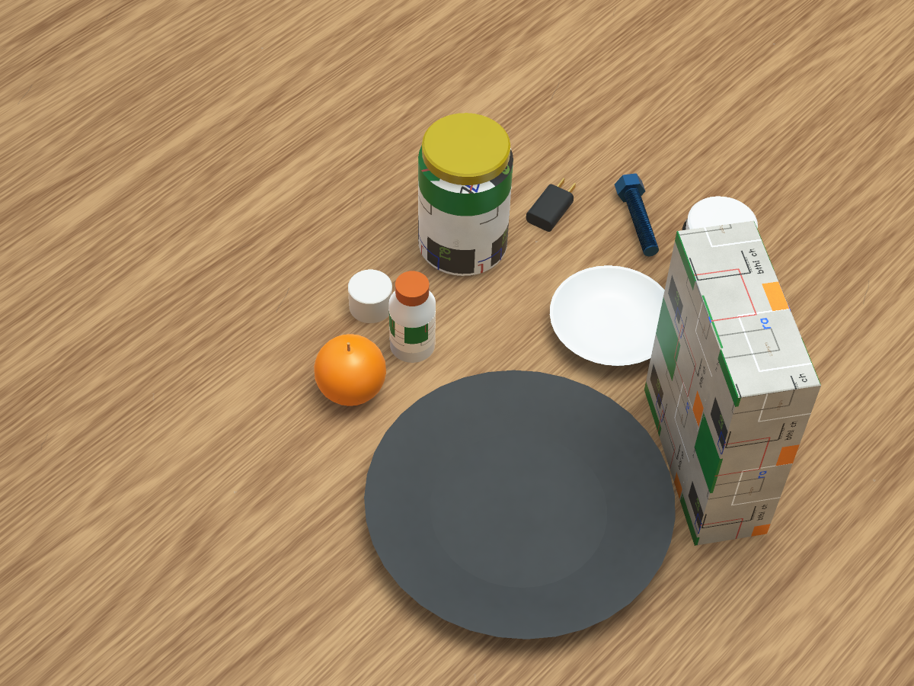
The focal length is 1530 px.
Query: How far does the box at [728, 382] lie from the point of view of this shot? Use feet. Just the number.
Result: 3.8
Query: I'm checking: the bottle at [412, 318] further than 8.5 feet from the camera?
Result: no
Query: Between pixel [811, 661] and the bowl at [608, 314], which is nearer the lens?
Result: pixel [811, 661]
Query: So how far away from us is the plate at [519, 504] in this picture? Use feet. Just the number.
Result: 4.3
